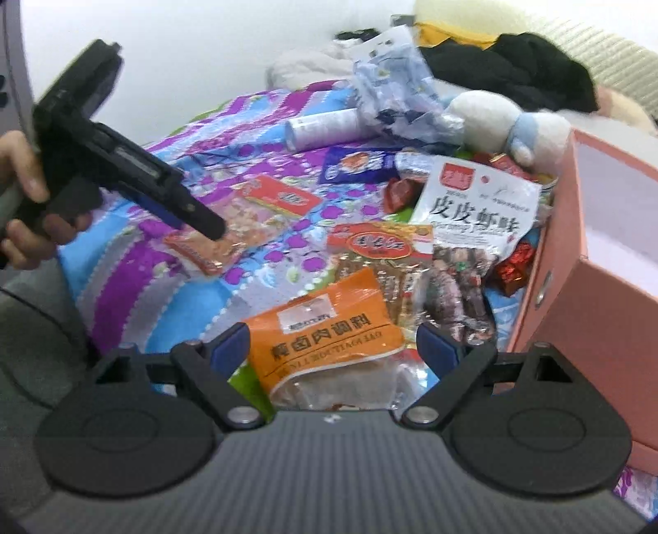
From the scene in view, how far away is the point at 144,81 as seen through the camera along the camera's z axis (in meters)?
0.902

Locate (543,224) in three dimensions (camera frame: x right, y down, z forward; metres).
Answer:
(0.210, -0.033, 0.256)

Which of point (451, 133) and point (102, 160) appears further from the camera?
point (451, 133)

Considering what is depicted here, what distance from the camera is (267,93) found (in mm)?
746

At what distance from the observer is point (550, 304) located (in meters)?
0.118

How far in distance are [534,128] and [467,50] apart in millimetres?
469

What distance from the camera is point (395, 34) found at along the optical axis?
0.493 m

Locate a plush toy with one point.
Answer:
(494, 119)

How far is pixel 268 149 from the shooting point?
0.481 metres

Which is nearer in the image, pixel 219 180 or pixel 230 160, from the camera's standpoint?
pixel 219 180

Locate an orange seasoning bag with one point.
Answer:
(325, 328)

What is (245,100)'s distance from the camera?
28.97 inches

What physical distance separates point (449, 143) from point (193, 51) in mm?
1204

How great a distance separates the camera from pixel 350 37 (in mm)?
1606

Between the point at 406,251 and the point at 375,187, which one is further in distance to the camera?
the point at 375,187

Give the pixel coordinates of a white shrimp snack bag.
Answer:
(473, 206)

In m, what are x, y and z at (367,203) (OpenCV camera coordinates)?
(0.040, -0.062, 0.358)

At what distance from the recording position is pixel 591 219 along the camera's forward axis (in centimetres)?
29.9

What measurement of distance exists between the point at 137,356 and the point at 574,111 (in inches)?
40.85

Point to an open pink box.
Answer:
(609, 312)

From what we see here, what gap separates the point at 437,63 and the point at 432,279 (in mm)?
720

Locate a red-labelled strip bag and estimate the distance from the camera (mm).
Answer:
(378, 246), 271 mm
